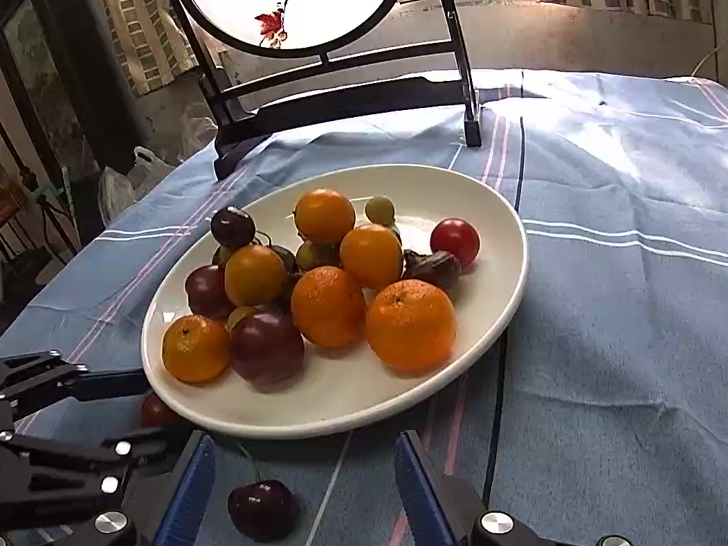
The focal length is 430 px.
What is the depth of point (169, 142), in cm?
149.4
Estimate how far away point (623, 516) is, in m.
0.127
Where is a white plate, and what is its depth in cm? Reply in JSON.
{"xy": [347, 391], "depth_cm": 22.1}
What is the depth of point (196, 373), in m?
0.246
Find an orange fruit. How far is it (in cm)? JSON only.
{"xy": [409, 322], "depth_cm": 19.4}
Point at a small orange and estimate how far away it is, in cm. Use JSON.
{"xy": [194, 344], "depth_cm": 24.3}
